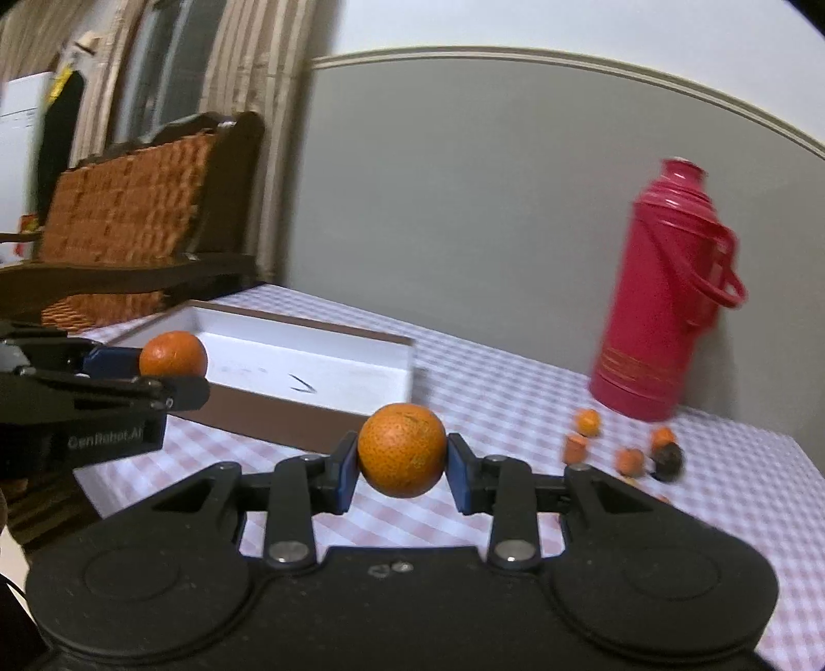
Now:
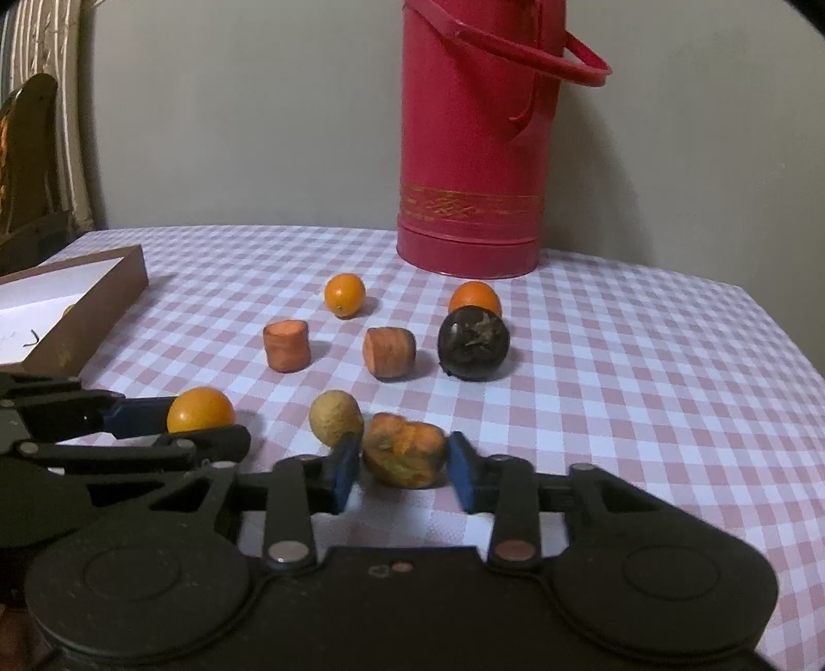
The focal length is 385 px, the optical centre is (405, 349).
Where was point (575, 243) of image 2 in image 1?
[689, 400]
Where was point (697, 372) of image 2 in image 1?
[762, 488]
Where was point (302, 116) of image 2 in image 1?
[520, 263]
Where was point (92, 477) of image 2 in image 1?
on the gripper
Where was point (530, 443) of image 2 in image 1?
[693, 512]
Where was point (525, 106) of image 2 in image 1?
[695, 315]
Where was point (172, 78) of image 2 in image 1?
[401, 182]
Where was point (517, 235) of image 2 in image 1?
[670, 396]
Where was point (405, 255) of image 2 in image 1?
[598, 396]
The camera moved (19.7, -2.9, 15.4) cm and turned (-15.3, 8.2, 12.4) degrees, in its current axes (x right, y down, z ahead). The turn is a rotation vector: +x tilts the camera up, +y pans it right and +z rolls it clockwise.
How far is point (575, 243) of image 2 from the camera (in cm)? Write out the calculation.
Same point in image 1: (689, 400)
Lens distortion: too large to triangulate
Depth: about 44.2 cm
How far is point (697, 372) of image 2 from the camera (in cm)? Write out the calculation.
Same point in image 1: (762, 488)
Lens distortion: too large to triangulate
Depth: about 23.0 cm
